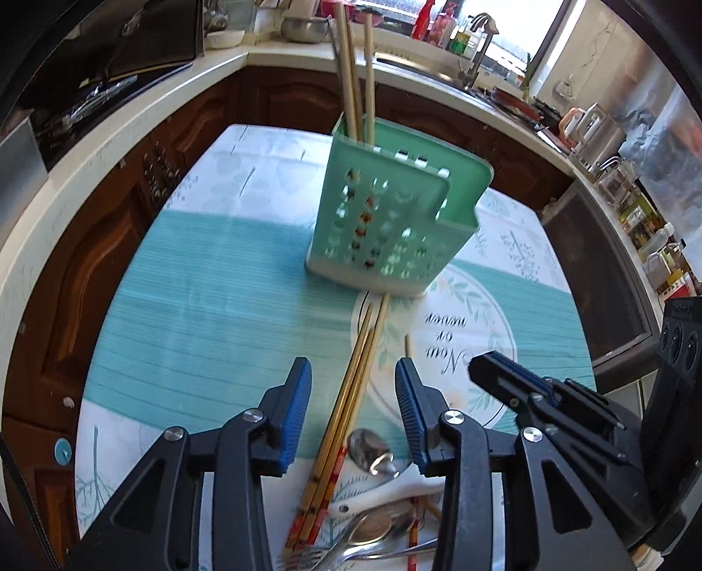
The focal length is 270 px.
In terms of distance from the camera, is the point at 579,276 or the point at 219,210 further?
the point at 579,276

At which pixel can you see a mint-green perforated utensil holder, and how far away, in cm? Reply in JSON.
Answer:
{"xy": [391, 220], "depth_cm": 20.0}

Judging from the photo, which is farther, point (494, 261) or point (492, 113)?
point (492, 113)

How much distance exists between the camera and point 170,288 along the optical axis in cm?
22.5

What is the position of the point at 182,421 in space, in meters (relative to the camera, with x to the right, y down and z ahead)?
(-0.136, 0.100, 0.173)

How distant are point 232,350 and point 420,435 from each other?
0.187 meters

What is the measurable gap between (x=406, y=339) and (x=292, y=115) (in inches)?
27.64

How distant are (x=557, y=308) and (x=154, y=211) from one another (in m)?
0.704

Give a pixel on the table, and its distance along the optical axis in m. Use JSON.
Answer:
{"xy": [184, 334], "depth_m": 0.209}

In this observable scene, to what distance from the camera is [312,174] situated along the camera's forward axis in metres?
0.358

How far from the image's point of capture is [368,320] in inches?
10.13

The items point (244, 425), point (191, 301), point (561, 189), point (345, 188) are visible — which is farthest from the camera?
point (561, 189)

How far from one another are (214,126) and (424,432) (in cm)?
70.5

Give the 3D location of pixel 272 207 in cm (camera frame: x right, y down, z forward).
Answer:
(-9.3, -11.0, 30.8)

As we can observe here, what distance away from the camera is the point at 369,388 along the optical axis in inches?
8.97

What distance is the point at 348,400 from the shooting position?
21.6 cm

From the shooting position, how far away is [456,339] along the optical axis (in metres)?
0.274

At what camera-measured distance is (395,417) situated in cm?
21.9

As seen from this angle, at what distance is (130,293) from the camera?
0.210 m
